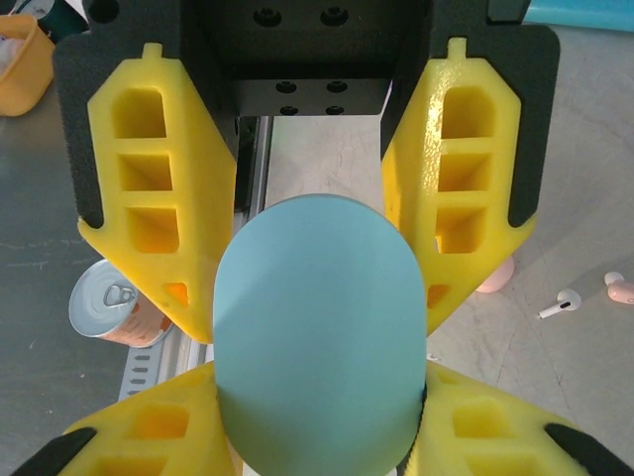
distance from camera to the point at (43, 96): 62.4 cm
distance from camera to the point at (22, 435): 39.5 cm
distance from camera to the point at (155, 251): 8.4 cm
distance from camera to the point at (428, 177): 7.7 cm
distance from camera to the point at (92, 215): 8.0 cm
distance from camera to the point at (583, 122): 36.4 cm
